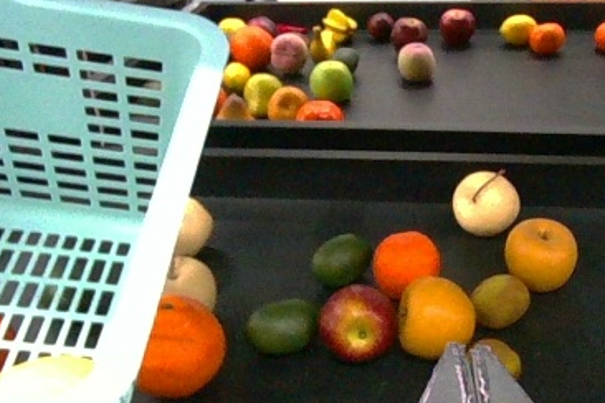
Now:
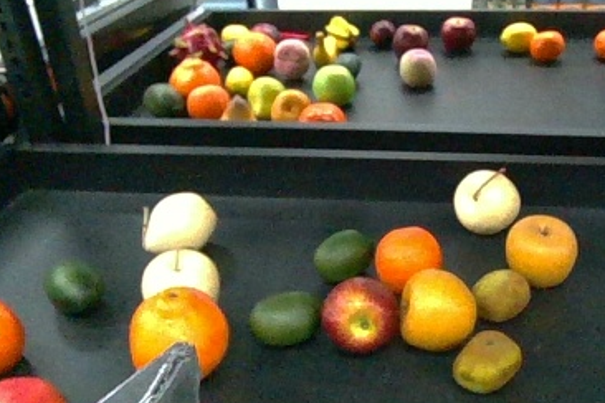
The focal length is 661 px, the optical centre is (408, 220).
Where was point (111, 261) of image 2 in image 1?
hidden
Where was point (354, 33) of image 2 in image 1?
[352, 26]
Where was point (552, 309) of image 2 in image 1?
[552, 315]
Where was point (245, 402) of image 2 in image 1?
out of view
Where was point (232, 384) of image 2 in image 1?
[229, 394]
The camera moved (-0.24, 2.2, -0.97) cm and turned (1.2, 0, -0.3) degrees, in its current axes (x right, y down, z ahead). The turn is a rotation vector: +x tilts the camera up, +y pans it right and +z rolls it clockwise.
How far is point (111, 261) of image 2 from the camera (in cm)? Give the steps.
Same point in image 1: hidden, so can't triangulate
Estimated depth ≈ 87.8 cm
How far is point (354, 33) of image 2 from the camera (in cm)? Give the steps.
Same point in image 1: (352, 26)
Lens distortion: small
With the camera's turn undone = (352, 26) rotated by (-1.2, 0, 0.3) degrees = (353, 41)
Parallax in y = 41 - 33 = 8 px, too small to triangulate
Estimated depth ≈ 186.8 cm
